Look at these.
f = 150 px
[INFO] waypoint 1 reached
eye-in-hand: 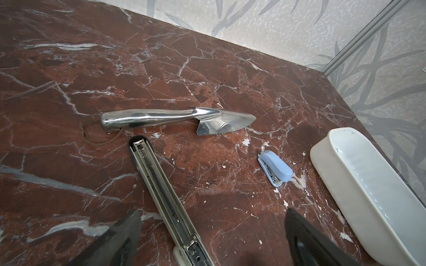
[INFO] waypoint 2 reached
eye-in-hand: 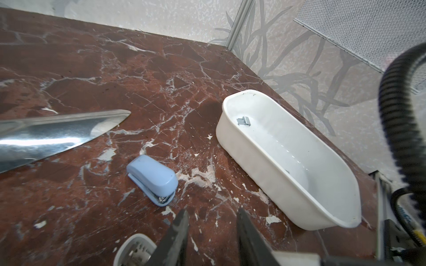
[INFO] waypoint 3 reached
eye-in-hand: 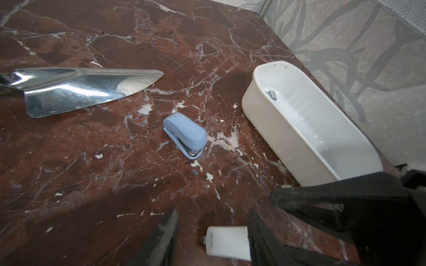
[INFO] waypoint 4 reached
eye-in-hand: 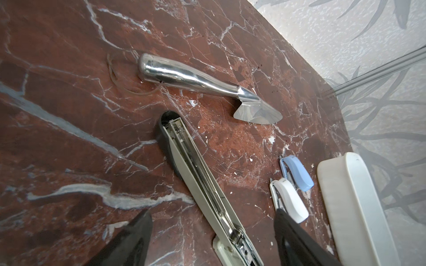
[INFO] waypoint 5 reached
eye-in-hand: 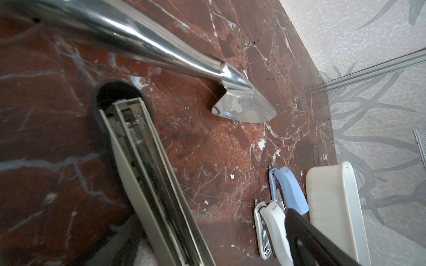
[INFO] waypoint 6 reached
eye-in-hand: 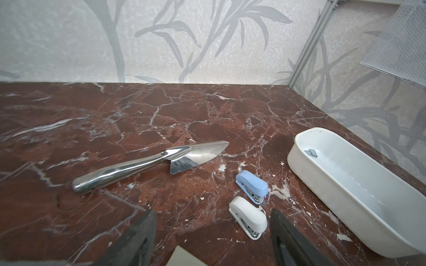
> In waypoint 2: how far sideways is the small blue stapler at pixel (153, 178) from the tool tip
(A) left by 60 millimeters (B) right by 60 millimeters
A
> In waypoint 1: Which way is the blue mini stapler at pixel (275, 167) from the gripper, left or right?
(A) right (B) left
A
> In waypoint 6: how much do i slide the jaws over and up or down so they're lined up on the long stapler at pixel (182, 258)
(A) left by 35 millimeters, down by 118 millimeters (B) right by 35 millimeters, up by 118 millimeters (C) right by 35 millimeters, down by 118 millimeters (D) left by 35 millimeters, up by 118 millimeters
A
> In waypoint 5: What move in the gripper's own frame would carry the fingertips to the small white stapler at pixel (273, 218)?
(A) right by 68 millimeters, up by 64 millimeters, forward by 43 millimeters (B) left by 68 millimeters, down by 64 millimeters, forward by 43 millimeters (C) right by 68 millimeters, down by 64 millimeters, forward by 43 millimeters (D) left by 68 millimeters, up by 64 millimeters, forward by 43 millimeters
C
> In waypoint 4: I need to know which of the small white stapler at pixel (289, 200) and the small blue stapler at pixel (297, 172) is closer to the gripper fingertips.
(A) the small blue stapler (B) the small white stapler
B
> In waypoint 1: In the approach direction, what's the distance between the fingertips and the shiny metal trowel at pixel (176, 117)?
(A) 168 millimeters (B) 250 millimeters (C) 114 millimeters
A
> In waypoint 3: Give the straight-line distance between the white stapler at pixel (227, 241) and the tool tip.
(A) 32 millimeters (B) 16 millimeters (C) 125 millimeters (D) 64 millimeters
D
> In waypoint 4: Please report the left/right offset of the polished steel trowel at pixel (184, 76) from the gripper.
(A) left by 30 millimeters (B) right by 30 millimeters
A
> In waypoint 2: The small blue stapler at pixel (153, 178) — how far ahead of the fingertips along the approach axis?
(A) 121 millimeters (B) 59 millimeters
B
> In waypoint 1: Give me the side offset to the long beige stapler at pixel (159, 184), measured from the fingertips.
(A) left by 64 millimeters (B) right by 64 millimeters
A
